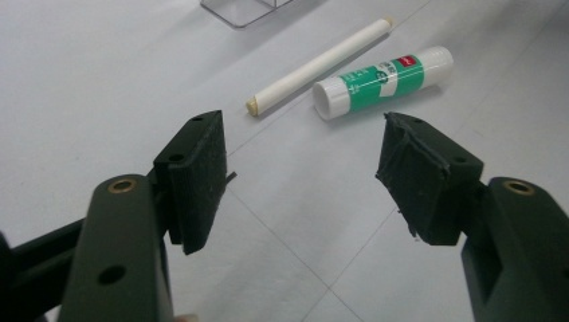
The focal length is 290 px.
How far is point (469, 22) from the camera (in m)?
0.26
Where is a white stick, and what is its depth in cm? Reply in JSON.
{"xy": [287, 85], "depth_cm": 19.8}
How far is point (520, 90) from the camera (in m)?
0.21
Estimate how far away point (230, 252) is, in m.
0.15
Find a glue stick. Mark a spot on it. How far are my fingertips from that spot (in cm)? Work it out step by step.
Where the fingertips would meet: pixel (297, 148), depth ~ 10.8 cm
Glue stick: pixel (346, 93), depth ~ 17.8 cm
Ahead = object depth - fingertip depth = 17.8 - 10.8 = 7.0 cm
Right of the fingertips ~ 3.3 cm
Down from the fingertips ~ -3.7 cm
Total distance = sqrt(ahead**2 + right**2 + down**2) = sqrt(7.0**2 + 3.3**2 + (-3.7)**2) = 8.6 cm
